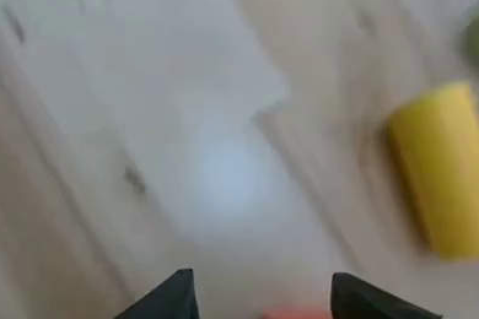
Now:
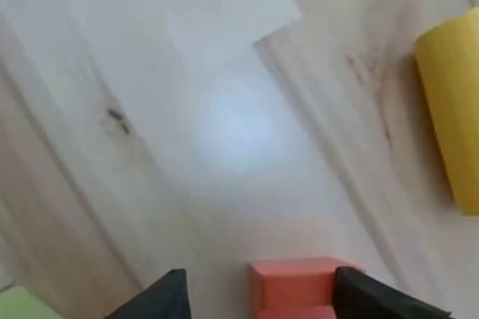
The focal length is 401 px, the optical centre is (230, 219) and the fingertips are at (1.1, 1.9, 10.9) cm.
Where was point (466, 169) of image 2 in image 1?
[438, 220]
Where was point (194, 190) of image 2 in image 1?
[203, 243]
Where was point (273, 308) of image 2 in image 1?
out of view
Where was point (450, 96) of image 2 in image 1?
[420, 160]
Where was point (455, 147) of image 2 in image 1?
[427, 202]
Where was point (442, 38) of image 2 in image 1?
[412, 113]
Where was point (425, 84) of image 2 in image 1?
[401, 151]
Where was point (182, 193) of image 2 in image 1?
[192, 244]
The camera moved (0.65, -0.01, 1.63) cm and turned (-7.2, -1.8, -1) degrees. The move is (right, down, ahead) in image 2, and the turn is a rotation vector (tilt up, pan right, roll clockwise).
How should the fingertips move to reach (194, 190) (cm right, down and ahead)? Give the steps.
Match in image 1: (203, 243)
Lens distortion: small
Without the rotation = (203, 243) rotated by (7.2, 1.8, 1) degrees = (216, 192)
Disparity in x = 216 - 194 = 22 px
Pixels from centre = 216 - 230 = -14 px
Depth = (focal length * move right - pixels from centre * move ahead) / disparity = (401 * 0.65 - (-14) * 1.63) / 22 = (260.65 - (-22.82)) / 22 = 283.47 / 22 = 12.9 cm
Right of the camera = (x - centre x) * depth / focal length = (194 - 230) * 12.9 / 401 = -1.2 cm
Down from the camera = (y - centre y) * depth / focal length = (190 - 219) * 12.9 / 401 = -0.9 cm
From the fingertips = (right, down, depth) - fingertips = (-1.2, -0.9, 12.9) - (1.1, 1.9, 10.9) = (-2.3, -2.8, 2.0) cm
Would the fingertips close on that exact spot? no
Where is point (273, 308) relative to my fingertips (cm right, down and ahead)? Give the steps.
Match in image 1: out of view, so can't triangulate
Estimated depth ≈ 10.9 cm
Right of the camera = (x - centre x) * depth / focal length = (273 - 230) * 10.9 / 401 = 1.2 cm
Down from the camera = (y - centre y) * depth / focal length = (308 - 219) * 10.9 / 401 = 2.4 cm
From the fingertips = (right, down, depth) - fingertips = (1.2, 2.4, 10.9) - (1.1, 1.9, 10.9) = (0.1, 0.5, 0.0) cm
Would the fingertips close on that exact spot? yes
